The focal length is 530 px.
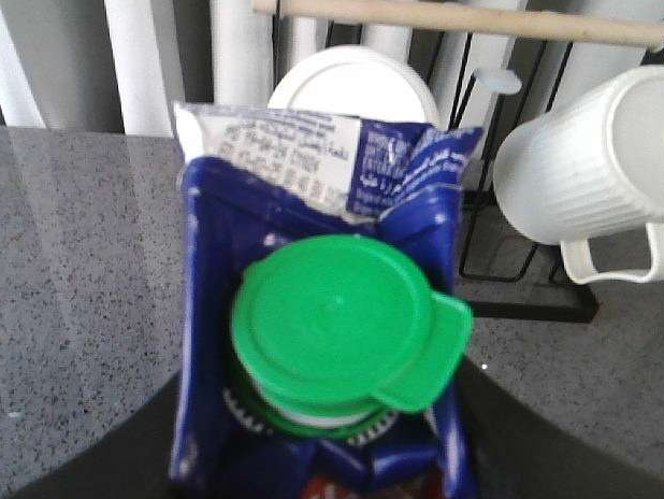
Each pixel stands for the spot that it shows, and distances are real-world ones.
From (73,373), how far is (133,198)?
0.17m

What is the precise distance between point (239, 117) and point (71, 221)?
0.36 meters

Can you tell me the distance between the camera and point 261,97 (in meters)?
0.46

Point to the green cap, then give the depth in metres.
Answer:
[340, 319], 0.077 metres

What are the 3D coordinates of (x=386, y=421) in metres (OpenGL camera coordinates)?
(0.008, -0.026, -0.083)

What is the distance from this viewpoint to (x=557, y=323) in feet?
1.19

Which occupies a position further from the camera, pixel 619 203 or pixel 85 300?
pixel 85 300

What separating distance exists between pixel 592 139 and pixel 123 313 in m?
0.29

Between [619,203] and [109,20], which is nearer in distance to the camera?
[619,203]

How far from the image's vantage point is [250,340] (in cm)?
7.5

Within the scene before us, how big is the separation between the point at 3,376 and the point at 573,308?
1.153 feet

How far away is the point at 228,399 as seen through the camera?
8.0 centimetres

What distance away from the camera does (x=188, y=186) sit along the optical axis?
7.8 cm

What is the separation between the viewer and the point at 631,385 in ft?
1.08

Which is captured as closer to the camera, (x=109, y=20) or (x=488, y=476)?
(x=488, y=476)

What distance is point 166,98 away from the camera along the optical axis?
1.528 ft

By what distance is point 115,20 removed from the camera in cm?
42.2

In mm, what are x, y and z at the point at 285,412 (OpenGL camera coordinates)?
(-7, -24, -78)
